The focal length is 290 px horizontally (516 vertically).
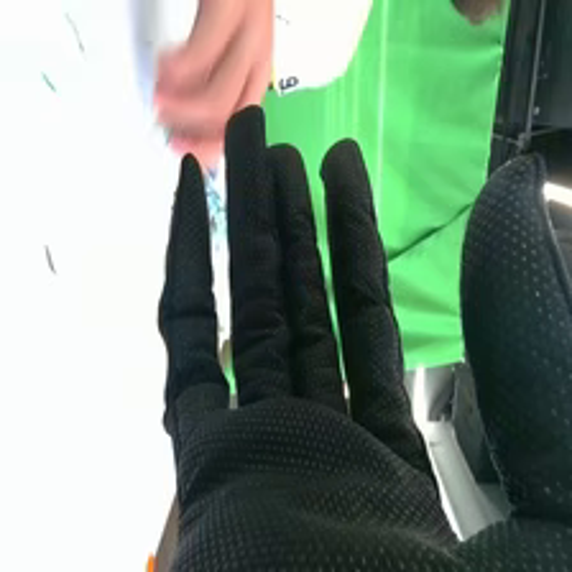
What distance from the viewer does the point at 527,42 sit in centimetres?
254.0

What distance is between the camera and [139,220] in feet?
0.741

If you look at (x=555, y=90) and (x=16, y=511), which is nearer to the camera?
(x=16, y=511)

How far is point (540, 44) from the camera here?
254.4 cm

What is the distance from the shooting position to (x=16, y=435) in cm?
13.0

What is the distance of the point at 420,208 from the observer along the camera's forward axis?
1496 millimetres

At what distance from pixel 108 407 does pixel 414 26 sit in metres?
1.596

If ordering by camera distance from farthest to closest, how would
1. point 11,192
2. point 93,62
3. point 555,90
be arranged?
1. point 555,90
2. point 93,62
3. point 11,192

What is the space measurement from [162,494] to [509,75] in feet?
11.002

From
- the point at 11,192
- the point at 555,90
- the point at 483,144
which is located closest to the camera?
the point at 11,192

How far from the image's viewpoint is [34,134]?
0.138 meters

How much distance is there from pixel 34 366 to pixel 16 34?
0.283 ft

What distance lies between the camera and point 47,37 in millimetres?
145

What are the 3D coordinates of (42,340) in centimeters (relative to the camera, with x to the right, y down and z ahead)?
(-12.3, 1.6, 14.3)

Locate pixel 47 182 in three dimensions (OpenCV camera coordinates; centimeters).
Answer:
(-12.3, -2.9, 14.5)

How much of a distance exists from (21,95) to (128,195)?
0.081 meters

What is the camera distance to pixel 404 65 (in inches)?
55.79

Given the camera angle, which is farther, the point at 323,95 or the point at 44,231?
the point at 323,95

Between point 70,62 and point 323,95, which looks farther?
point 323,95

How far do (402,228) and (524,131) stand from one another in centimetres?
202.4

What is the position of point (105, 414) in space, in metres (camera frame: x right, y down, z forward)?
(-0.120, 0.048, 0.188)

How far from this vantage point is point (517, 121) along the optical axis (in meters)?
2.644

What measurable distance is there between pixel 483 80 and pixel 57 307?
5.745ft
